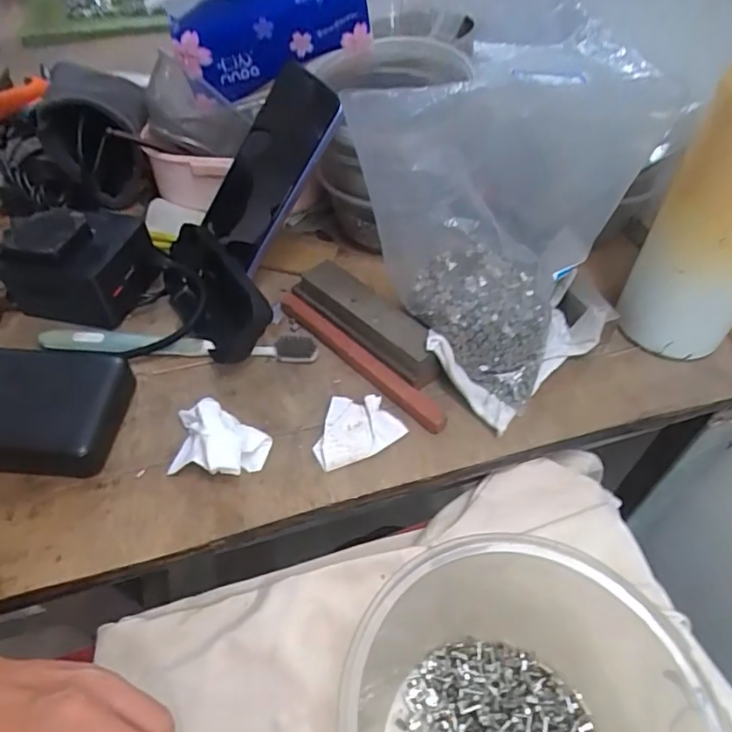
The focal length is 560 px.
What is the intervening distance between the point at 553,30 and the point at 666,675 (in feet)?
1.625

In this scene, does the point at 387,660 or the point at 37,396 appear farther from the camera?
the point at 37,396

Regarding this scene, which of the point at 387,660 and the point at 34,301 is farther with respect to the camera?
the point at 34,301

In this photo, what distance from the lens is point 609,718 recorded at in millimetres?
271

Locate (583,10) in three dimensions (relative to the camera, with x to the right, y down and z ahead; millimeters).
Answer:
(183, -300, 474)

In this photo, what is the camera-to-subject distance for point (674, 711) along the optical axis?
272 mm

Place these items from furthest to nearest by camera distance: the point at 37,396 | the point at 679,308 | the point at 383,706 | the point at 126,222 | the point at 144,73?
the point at 144,73, the point at 126,222, the point at 679,308, the point at 37,396, the point at 383,706

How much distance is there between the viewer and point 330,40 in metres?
0.428

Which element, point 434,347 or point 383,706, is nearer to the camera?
point 383,706

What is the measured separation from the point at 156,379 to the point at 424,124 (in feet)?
0.741

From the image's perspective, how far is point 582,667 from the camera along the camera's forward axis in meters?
0.283

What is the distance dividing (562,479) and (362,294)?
0.175 metres

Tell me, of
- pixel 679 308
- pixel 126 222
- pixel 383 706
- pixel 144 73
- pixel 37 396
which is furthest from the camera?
pixel 144 73

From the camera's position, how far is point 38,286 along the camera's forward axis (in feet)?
1.231

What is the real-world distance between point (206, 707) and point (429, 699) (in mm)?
106

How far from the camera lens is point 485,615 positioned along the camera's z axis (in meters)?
0.296

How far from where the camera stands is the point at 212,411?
12.57 inches

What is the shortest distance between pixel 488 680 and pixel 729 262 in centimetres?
26.2

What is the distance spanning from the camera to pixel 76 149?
424 millimetres

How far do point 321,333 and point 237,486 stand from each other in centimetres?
11.7

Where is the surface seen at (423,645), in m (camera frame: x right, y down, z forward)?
(0.029, 0.144, 0.289)

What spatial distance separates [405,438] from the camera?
0.335 metres

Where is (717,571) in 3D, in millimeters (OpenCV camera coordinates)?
(302, 177, 482)
